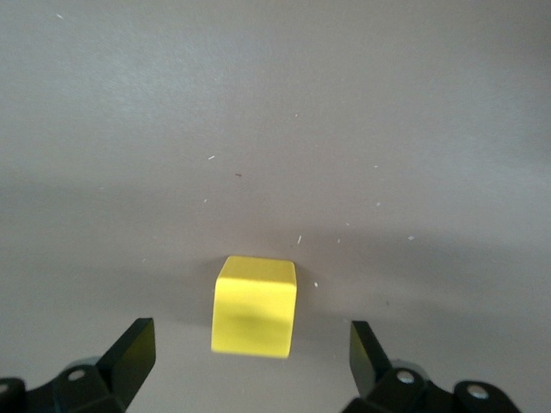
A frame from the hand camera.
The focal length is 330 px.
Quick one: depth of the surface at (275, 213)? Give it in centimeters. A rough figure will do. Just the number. 24
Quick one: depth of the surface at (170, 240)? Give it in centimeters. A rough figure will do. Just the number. 25
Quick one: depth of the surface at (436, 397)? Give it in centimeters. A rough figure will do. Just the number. 10
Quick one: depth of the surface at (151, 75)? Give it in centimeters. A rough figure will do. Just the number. 23
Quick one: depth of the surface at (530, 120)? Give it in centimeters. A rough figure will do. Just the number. 23
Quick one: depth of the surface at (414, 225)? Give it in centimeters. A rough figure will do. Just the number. 24
